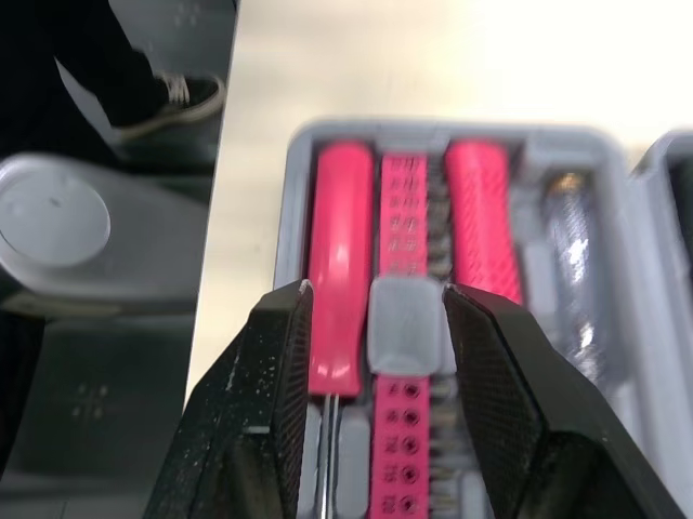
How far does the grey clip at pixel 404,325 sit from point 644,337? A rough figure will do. About 7 cm, straight-line.
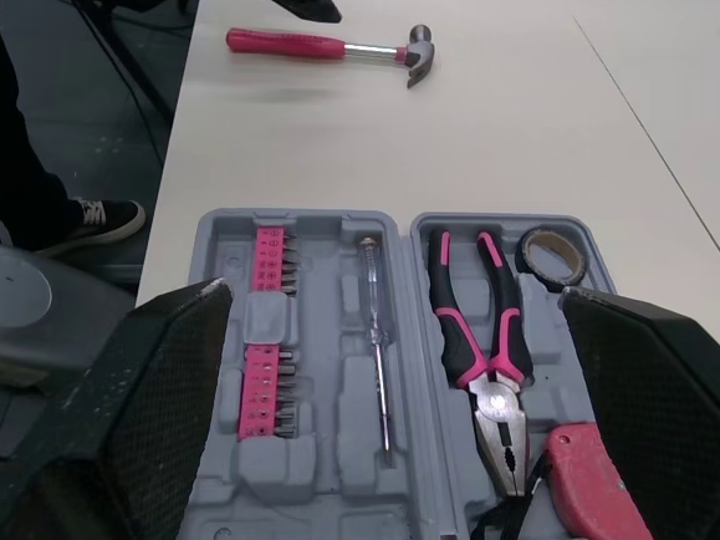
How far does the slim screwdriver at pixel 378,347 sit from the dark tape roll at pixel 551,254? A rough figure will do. About 13 cm, straight-line.
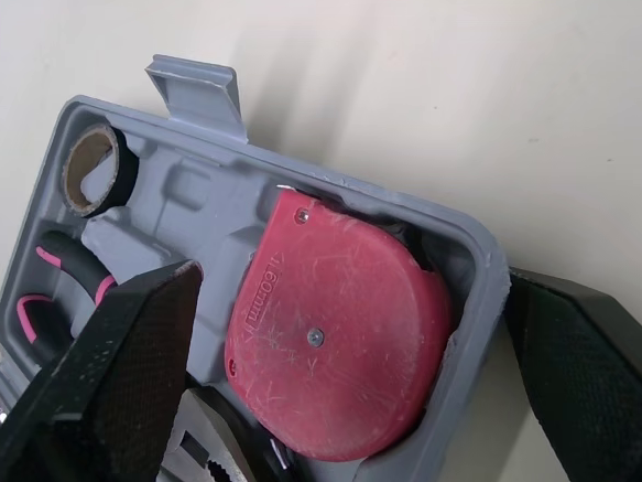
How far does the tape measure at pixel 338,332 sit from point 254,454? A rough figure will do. About 5 cm, straight-line.
